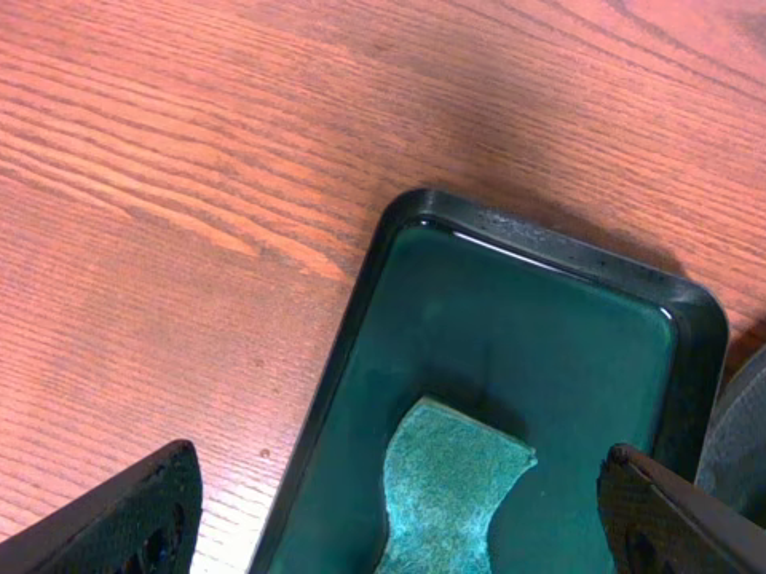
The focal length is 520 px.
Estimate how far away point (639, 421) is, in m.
0.288
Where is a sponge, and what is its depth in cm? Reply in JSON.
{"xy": [444, 488], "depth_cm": 24.8}
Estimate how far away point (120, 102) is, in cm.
31.1
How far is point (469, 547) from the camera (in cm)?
24.4
